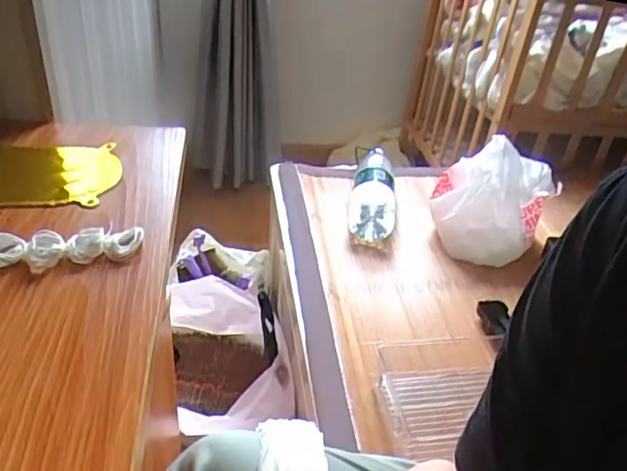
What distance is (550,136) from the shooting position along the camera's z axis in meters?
1.368

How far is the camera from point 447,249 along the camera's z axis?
41.64 inches

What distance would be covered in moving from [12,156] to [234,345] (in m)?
0.742

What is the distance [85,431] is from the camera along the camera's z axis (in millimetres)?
297

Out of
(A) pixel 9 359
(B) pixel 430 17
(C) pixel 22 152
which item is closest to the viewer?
(A) pixel 9 359

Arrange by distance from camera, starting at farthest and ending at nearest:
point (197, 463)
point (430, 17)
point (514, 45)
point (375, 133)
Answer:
point (375, 133) → point (430, 17) → point (514, 45) → point (197, 463)

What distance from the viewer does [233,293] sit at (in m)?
1.128

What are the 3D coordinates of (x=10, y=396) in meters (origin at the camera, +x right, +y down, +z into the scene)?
(-0.169, 0.089, 0.316)

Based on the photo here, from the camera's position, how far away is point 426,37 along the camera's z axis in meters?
1.703

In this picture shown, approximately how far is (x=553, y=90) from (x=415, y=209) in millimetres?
483

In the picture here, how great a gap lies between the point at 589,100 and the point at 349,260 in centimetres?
73.9

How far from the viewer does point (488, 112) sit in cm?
137.7

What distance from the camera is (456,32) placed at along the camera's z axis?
1536 millimetres

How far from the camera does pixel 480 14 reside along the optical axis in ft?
4.557

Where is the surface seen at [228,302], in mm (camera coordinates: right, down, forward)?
(-171, 134, 1138)

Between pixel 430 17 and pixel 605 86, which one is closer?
pixel 605 86

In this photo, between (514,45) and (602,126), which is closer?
(514,45)

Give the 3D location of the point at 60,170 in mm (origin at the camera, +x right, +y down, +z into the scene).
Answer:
(-253, -65, 568)

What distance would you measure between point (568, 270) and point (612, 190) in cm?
4.4

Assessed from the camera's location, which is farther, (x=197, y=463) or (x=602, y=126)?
(x=602, y=126)

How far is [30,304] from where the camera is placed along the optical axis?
381mm

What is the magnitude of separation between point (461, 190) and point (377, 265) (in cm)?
21.0

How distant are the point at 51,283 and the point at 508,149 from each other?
864 millimetres
